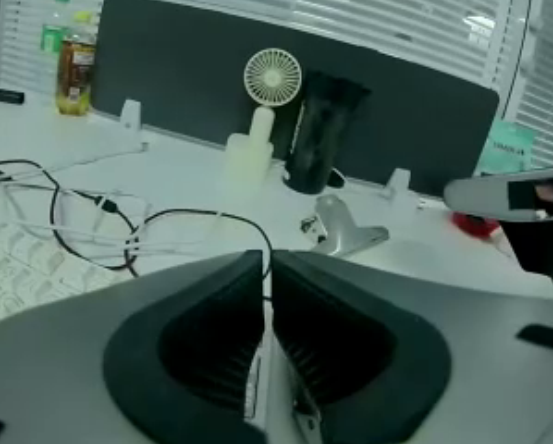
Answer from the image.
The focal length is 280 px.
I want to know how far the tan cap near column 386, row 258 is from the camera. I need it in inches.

not in this picture

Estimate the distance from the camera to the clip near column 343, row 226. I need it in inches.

13.8

